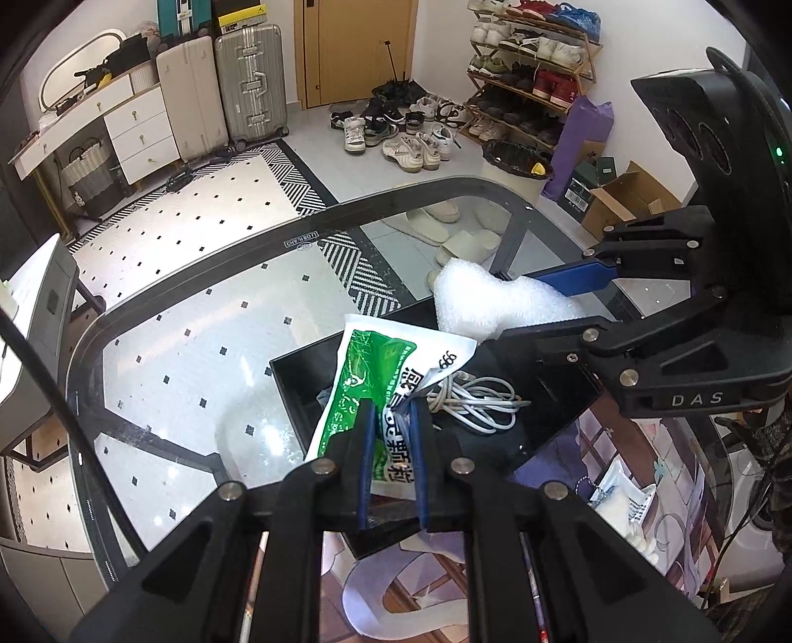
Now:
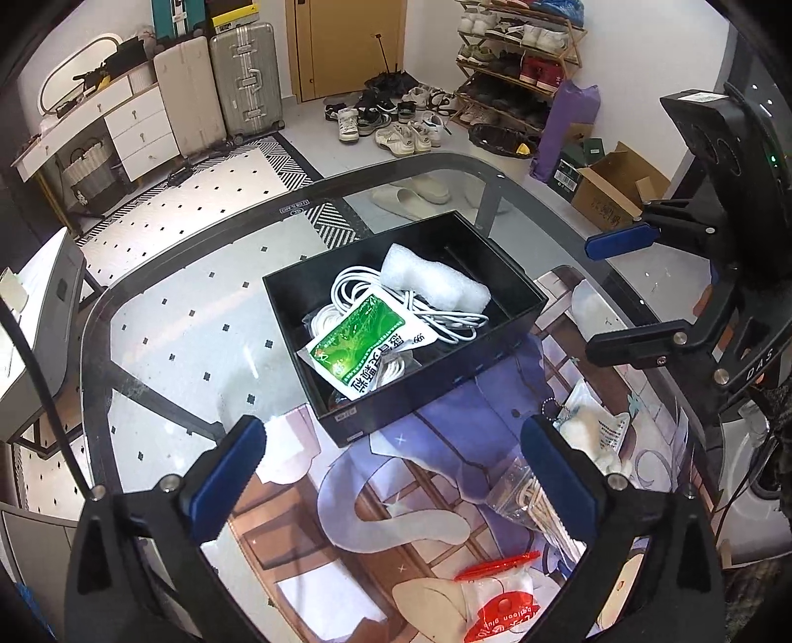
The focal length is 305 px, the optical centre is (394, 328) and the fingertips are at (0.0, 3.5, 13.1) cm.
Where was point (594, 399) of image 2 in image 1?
[625, 475]
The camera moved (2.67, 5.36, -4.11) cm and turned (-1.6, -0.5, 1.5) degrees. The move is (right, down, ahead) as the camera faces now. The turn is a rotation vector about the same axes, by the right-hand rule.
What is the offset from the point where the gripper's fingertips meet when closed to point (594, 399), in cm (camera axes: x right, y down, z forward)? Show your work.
In image 1: (625, 475)
Lens distortion: too large to triangulate
Depth by eye: about 21.9 cm
Right of the camera: about 17.4 cm
Down from the camera: about 6.2 cm
From the fingertips = (right, down, depth) - fingertips = (17.4, 6.2, 21.9) - (0.0, 3.5, 13.1) = (17.4, 2.7, 8.8) cm
Between the fingers? no
